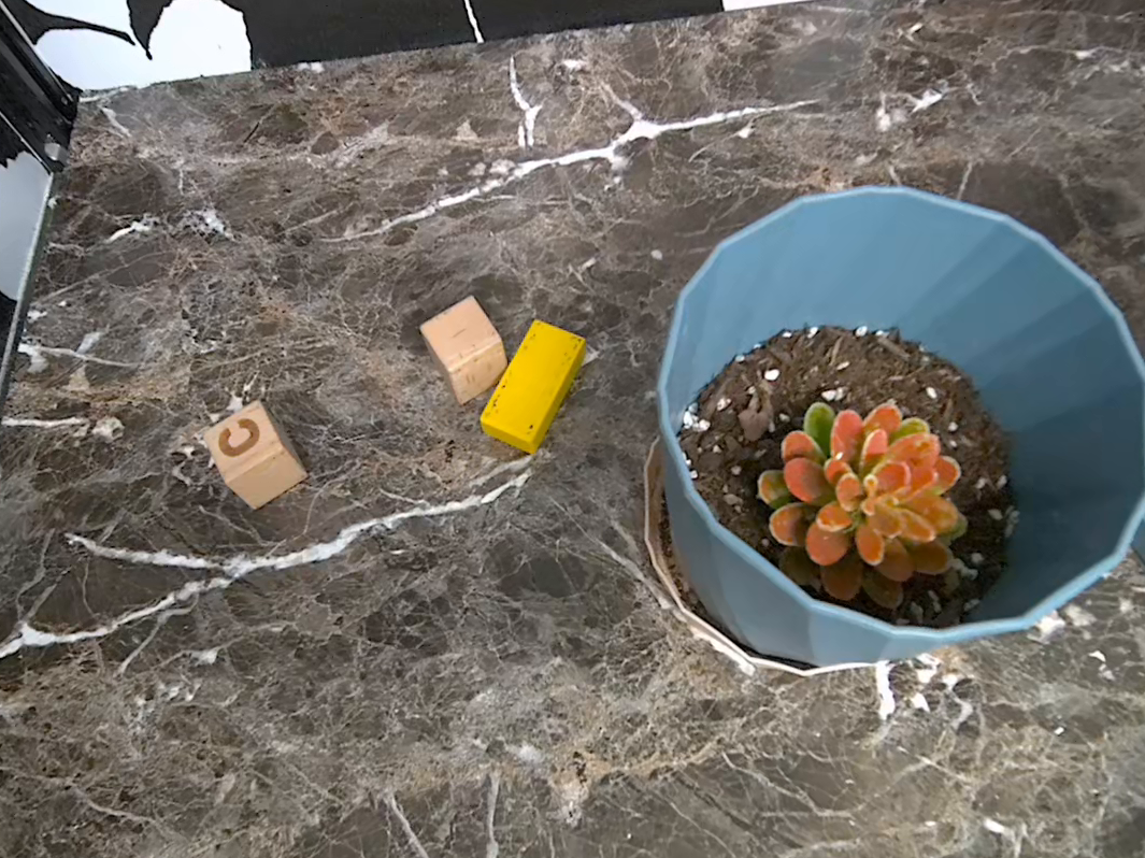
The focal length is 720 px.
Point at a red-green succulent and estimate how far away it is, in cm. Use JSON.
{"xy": [855, 490], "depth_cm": 22.8}
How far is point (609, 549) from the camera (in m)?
0.329
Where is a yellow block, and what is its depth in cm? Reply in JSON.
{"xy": [539, 379], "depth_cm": 34.7}
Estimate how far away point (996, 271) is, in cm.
23.4
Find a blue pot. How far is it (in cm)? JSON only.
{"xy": [912, 261], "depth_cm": 24.7}
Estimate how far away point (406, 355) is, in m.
0.375
